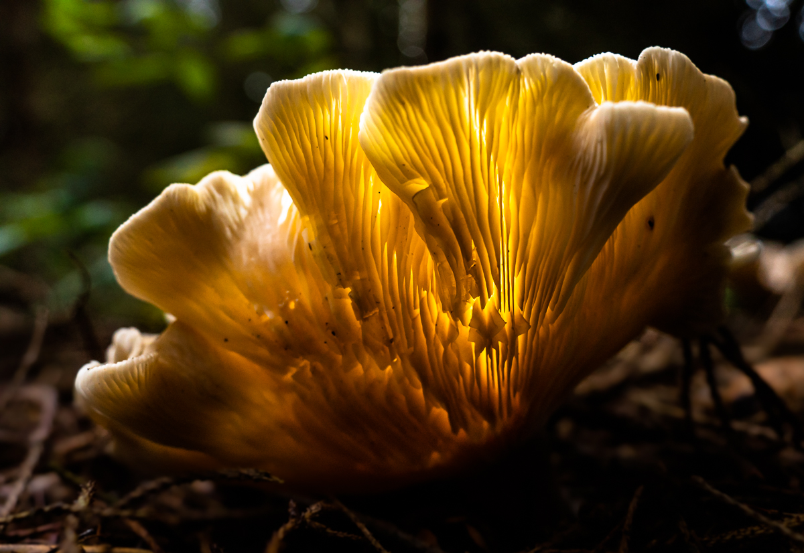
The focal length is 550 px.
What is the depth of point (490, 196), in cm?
7.7
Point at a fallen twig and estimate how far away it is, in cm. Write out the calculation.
Pixel: (192, 478)
Edge pixels: (115, 504), (281, 478)
Apparent size = √((281 − 115)² + (504 − 478)²) = 168 px
Actual size ≈ 2.5 cm
Depth = focal length × actual size / apparent size = 550 × 2.5 / 168 = 8.2 cm
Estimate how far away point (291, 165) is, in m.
0.08
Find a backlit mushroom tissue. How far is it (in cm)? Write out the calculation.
Pixel: (418, 265)
Edge pixels: (80, 400), (741, 130)
Apparent size = √((741 − 80)² + (400 − 130)²) = 714 px
Actual size ≈ 11.1 cm
Depth = focal length × actual size / apparent size = 550 × 11.1 / 714 = 8.6 cm
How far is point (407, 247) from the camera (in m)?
0.08
